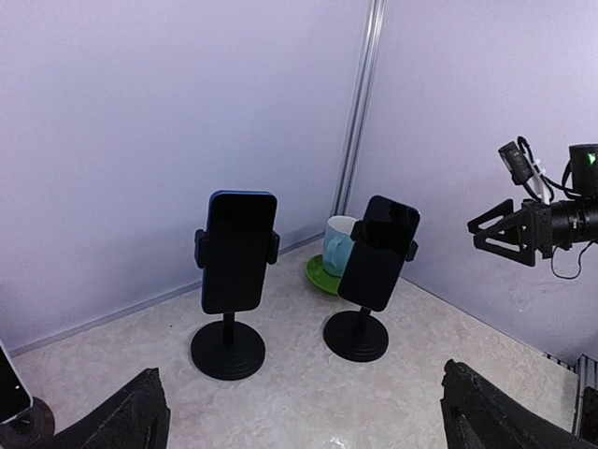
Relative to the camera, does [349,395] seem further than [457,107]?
No

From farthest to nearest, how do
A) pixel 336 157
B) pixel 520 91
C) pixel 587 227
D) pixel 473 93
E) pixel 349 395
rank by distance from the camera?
pixel 336 157, pixel 473 93, pixel 520 91, pixel 349 395, pixel 587 227

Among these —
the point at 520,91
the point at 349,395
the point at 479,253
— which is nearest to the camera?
the point at 349,395

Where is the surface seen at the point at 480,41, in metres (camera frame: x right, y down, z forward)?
(0.380, -0.385, 0.547)

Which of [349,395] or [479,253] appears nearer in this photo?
[349,395]

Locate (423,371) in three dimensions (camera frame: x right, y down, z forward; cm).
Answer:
(20.2, 24.0, 47.8)

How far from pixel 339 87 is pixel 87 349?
2.363ft

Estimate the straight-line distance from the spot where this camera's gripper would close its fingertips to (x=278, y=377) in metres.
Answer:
0.387

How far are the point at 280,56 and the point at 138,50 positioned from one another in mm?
271

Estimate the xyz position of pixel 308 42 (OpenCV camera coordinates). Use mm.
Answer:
(18, -363, 589)

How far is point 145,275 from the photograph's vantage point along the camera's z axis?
1.743ft

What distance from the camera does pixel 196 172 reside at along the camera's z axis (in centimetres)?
53.3

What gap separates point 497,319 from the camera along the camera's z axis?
2.162ft

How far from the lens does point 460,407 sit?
0.261ft

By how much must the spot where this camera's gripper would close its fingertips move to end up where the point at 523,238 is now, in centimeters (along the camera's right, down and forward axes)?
(25.8, -3.5, 22.8)

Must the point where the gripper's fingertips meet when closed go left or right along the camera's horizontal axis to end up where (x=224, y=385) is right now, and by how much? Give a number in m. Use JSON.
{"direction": "left", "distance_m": 0.105}

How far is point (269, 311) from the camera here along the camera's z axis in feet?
1.859

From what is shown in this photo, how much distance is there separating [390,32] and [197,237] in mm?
673

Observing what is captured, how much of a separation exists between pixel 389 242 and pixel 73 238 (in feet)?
1.461

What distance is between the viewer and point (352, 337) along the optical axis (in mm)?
517

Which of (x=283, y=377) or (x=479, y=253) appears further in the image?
(x=479, y=253)

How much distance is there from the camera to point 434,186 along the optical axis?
0.708 meters

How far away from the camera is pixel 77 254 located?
1.375ft

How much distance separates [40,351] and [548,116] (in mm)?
985

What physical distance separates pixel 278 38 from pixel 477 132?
44.5 centimetres

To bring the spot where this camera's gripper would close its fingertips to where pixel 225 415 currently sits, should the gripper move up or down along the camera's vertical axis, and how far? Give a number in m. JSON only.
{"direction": "down", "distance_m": 0.194}

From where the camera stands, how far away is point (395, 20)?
25.94 inches
